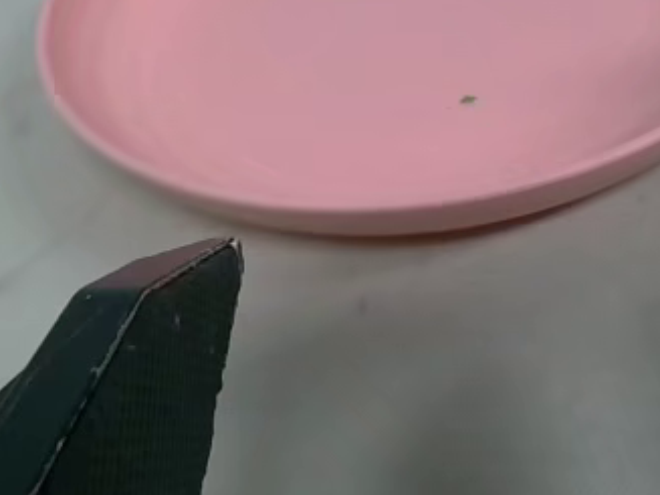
The camera is separated from pixel 176,261 by 9 cm.
Pixel 378,43 is at a depth of 21 cm.
Pixel 103,37 is at a depth of 22 cm.
Compared with pixel 550,308, pixel 315,174 is farther from the lens by 3 cm.
